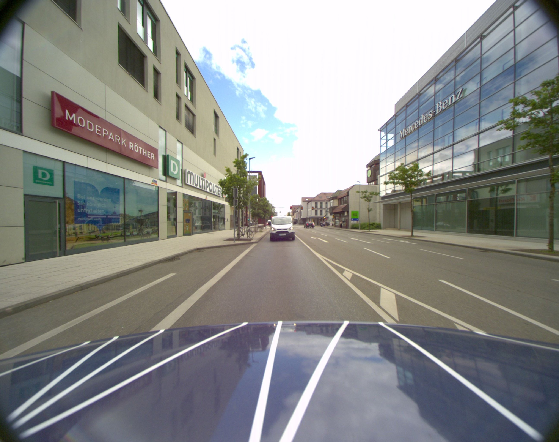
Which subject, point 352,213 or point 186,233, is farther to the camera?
point 352,213

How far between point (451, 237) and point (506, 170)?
6.00m

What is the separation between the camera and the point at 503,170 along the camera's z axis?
14.6m

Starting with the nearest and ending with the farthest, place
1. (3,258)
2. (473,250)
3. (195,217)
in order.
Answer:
(3,258)
(473,250)
(195,217)

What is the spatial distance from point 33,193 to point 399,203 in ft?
120

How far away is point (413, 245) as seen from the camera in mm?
13181

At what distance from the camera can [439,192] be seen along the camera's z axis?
20.6m

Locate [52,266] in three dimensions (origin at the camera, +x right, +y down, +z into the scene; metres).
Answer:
(-7.77, 1.46, 6.68)

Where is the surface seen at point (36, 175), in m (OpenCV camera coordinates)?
(-8.47, -1.64, 6.80)

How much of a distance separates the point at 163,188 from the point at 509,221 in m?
24.9

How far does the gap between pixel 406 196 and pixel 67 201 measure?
97.2 feet

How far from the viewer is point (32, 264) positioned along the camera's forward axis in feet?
21.8

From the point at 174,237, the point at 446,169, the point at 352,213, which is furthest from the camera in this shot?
the point at 352,213

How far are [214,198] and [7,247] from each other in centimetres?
1817

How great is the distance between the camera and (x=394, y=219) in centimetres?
3194

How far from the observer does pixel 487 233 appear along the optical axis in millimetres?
15611

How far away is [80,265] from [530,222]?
24613 millimetres

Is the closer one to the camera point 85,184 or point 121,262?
point 121,262

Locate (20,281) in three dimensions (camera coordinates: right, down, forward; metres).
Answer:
(-6.86, 1.53, 5.17)

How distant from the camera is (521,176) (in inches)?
499

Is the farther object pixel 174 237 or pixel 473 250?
pixel 174 237

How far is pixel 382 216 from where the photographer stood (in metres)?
32.3

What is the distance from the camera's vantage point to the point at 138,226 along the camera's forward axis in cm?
1152
